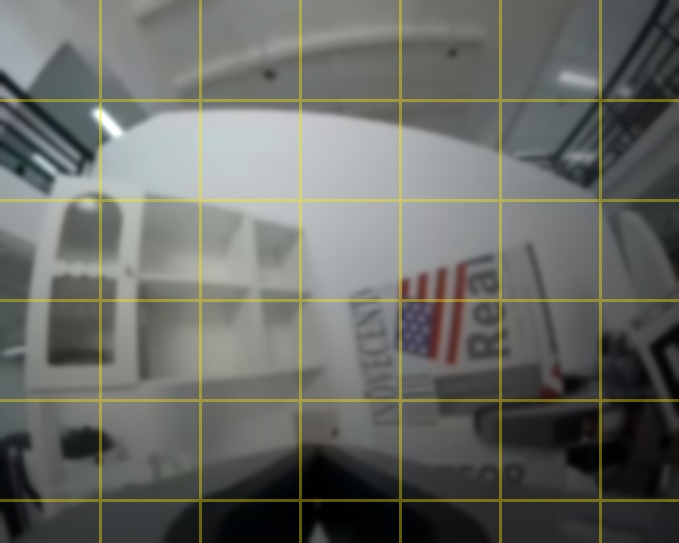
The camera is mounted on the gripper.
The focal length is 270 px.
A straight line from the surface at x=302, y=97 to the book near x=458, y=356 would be 422.2 centimetres long.
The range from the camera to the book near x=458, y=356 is 21.2 centimetres.
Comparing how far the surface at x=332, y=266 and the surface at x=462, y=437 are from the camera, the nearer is the surface at x=462, y=437.
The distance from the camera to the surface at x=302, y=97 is 353.6 centimetres.
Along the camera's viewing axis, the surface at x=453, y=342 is 21.6 centimetres out.
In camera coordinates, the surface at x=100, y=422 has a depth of 102.0 centimetres.
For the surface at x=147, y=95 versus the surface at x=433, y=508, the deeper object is the surface at x=147, y=95.
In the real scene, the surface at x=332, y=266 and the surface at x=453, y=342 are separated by 94.0 centimetres, point to point.
